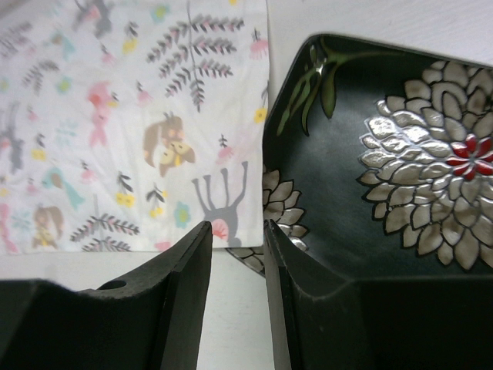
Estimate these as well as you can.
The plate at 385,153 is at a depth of 225 millimeters.
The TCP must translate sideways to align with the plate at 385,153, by 108 millimeters to the right.
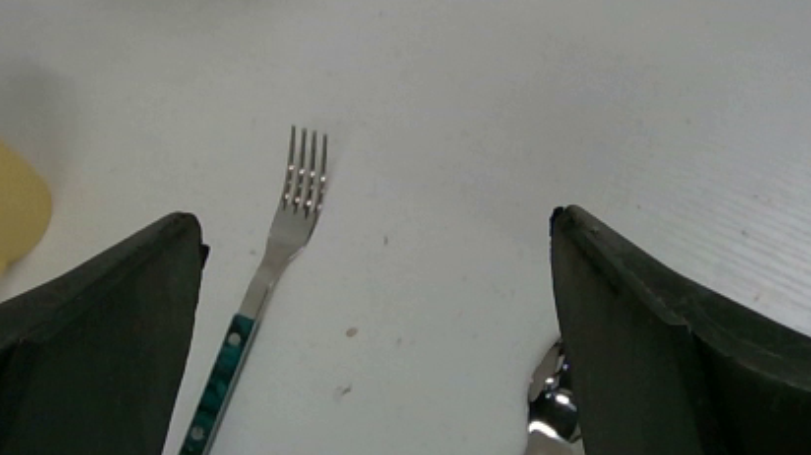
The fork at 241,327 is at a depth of 383 millimeters.
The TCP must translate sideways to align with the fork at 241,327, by 73 millimeters to the left.
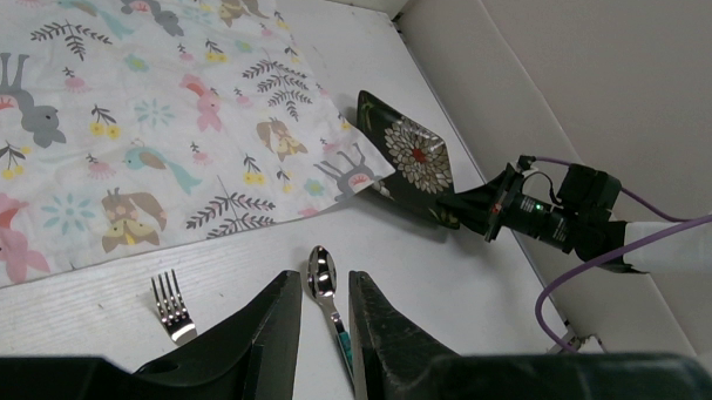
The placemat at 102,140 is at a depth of 434 millimeters.
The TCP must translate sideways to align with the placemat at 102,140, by 219 millimeters to the left.
